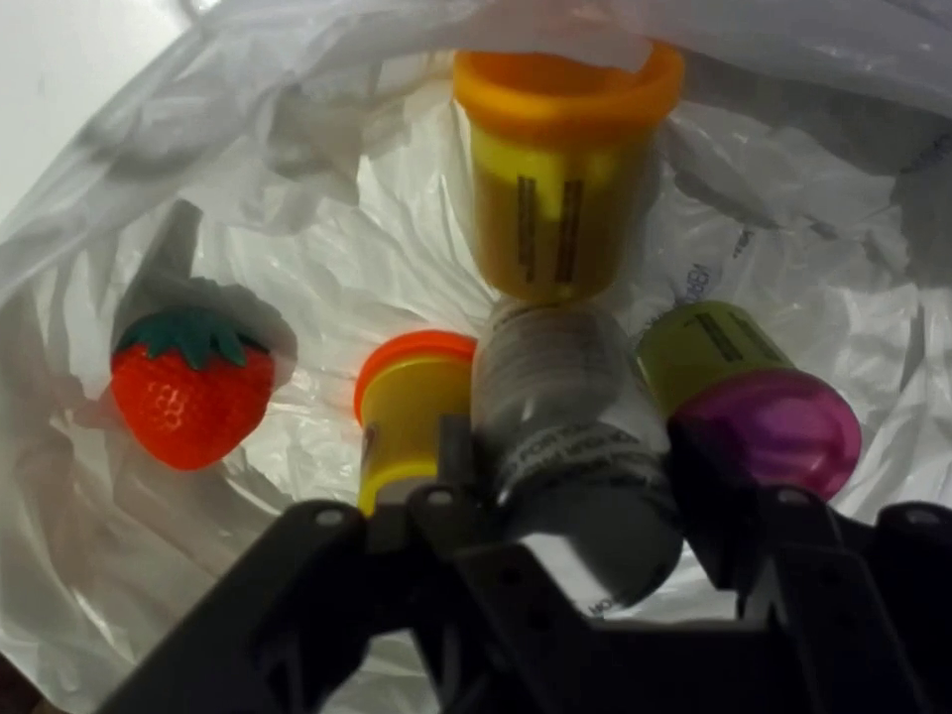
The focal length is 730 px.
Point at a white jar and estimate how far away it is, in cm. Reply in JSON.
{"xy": [567, 424], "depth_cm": 14.4}
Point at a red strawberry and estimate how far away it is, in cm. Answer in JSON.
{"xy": [192, 373], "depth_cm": 19.8}
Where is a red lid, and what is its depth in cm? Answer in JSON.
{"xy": [430, 340], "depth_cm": 22.4}
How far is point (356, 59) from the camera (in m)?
0.135
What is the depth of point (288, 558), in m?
0.107
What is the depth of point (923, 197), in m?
0.194
